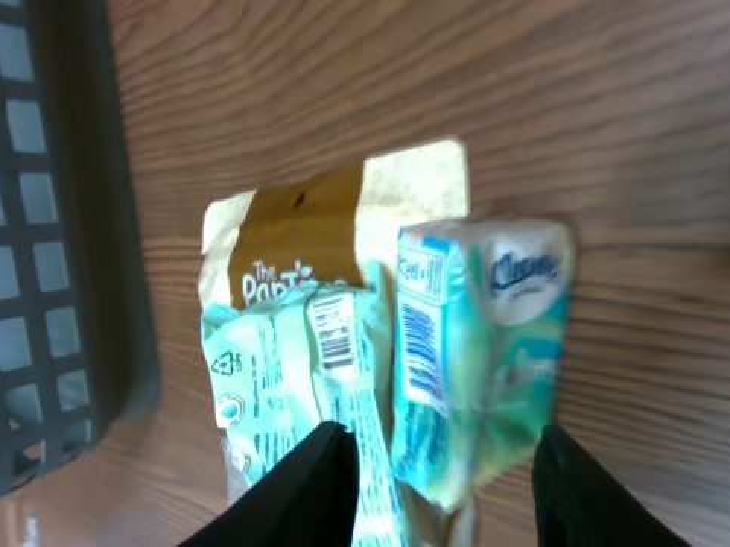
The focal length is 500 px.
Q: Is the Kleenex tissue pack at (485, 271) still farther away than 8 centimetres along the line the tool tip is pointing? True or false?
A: false
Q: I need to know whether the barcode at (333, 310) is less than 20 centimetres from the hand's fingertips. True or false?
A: true
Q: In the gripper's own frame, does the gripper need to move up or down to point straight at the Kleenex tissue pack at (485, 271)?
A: up
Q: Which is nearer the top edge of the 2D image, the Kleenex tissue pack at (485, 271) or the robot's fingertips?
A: the Kleenex tissue pack at (485, 271)
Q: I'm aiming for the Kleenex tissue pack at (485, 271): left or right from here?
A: right
